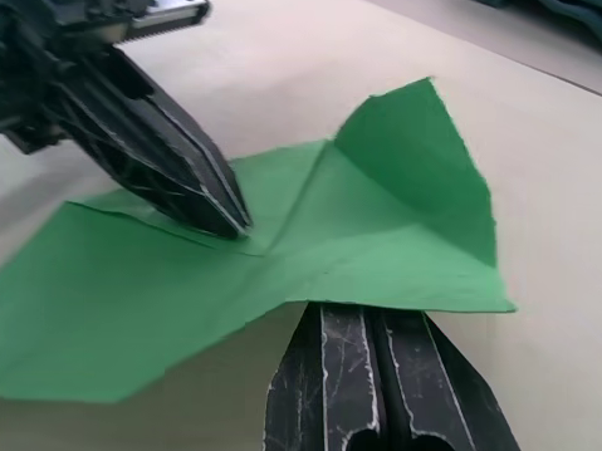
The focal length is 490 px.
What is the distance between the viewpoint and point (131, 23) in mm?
155

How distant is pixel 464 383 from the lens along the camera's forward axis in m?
0.064

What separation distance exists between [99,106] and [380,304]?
10.8 cm

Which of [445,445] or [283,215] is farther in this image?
[283,215]

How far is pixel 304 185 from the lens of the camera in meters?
0.157

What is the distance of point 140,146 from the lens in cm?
14.4

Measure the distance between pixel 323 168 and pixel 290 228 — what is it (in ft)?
0.079

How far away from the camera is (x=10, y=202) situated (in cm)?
16.5

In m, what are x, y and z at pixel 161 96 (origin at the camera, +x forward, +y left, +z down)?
(0.157, 0.044, -0.041)

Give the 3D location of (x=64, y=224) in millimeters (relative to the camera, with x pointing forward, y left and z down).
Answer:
(152, 71, 0)

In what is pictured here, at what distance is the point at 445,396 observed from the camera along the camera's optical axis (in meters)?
0.062

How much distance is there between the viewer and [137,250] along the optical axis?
0.146m

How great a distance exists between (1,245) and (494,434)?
148 mm

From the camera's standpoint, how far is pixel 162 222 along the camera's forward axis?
153 millimetres

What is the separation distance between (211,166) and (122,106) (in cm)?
3.1

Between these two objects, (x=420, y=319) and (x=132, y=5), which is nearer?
(x=420, y=319)

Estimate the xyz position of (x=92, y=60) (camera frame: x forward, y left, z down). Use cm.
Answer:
(14.9, 6.2, -4.9)

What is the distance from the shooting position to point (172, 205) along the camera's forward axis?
0.487ft

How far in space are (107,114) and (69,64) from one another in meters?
0.017
